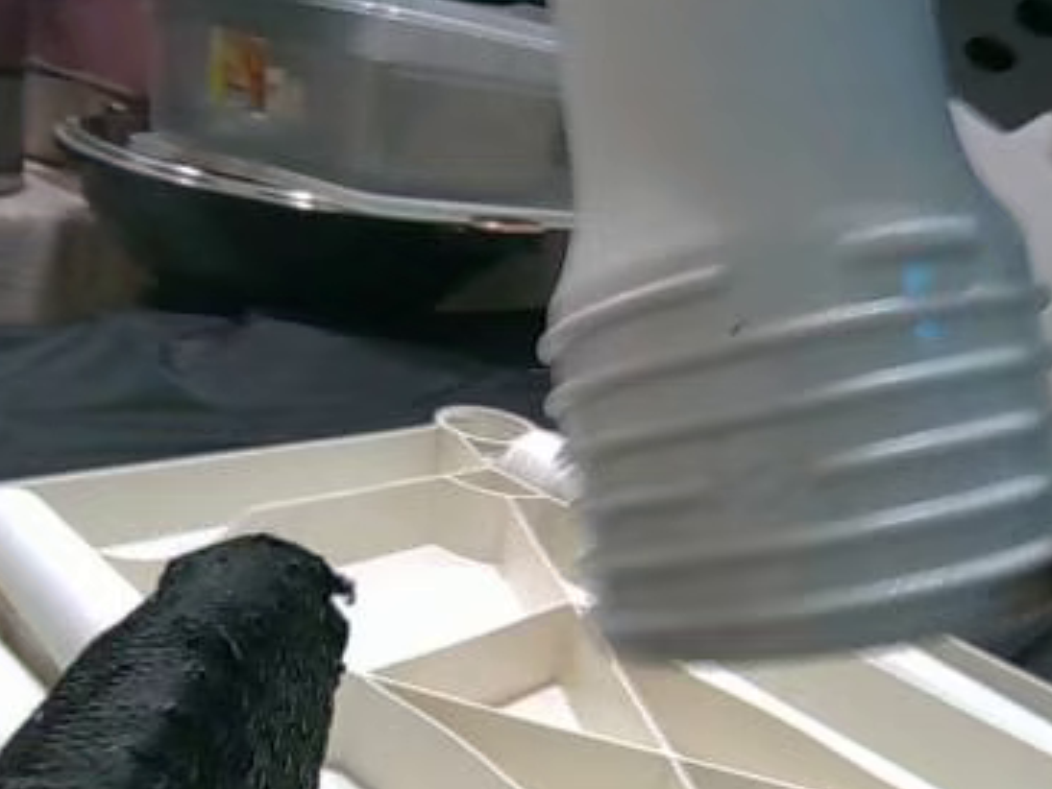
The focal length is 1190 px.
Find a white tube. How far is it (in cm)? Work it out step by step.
Location: (796, 352)
Endpoints: (577, 230), (977, 181)
Size in pixels = √((977 − 577)² + (230 − 181)²) = 403 px
Actual size ≈ 3.7 cm
Distance from the camera = focal length × actual size ÷ size in pixels = 1190 × 3.7 ÷ 403 = 10.9 cm
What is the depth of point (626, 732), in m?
0.36
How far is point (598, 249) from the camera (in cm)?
11.2
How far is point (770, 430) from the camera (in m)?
0.10
